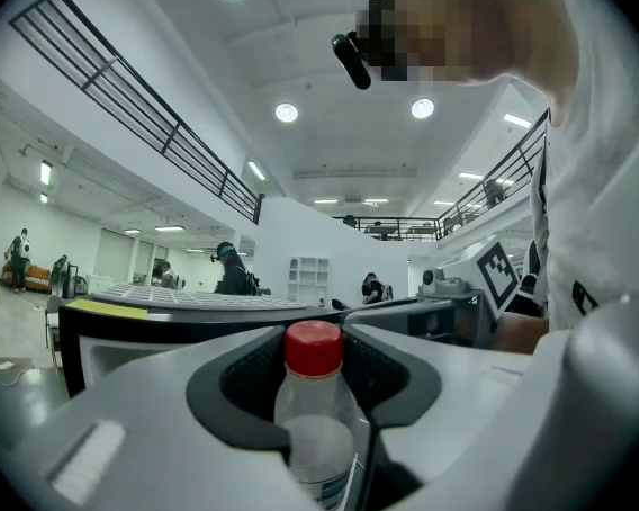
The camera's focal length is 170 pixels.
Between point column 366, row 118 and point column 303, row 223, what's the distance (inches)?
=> Around 143.0 inches.
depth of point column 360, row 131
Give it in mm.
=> 4450 millimetres from the camera.
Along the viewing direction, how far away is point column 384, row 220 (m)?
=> Somewhere near 6.352 metres.
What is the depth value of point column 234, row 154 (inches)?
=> About 144.6 inches.
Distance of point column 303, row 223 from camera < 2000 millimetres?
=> no
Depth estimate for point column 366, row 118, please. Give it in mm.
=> It's about 3984 millimetres away.
